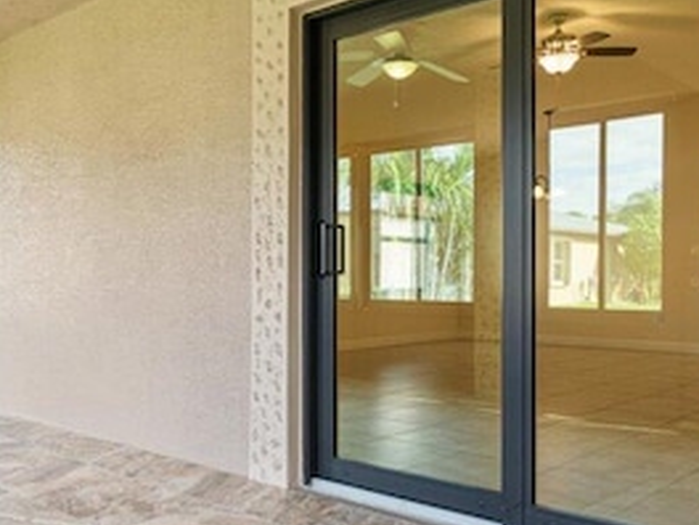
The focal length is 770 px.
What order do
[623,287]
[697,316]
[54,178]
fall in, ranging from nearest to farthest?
[697,316] < [623,287] < [54,178]

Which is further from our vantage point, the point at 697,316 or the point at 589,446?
the point at 589,446

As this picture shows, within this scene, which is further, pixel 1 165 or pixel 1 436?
pixel 1 165

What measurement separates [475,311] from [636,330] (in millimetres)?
729

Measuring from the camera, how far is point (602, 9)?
149 inches

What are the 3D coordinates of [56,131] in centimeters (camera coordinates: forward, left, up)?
(503, 201, 91)

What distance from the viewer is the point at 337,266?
383 cm

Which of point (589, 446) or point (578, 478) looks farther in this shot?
point (589, 446)

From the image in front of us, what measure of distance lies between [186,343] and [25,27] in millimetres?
2785

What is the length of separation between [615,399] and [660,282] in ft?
4.85

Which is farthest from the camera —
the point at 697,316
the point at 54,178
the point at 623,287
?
the point at 54,178

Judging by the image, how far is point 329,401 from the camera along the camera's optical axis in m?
3.84

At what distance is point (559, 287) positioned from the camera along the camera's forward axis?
344cm

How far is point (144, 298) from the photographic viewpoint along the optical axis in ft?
14.6

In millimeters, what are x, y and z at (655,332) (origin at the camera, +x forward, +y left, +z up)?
(4115, -1408, -345)

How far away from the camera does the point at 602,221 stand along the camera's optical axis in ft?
12.6

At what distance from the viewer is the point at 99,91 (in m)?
4.75

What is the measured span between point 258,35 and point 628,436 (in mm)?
2926

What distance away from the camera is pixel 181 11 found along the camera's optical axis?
4.28m

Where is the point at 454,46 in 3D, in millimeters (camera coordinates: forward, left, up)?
(3800, -442, 998)

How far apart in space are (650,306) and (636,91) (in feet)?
3.48

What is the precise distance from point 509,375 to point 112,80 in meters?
2.98

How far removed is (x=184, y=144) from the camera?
14.0 feet
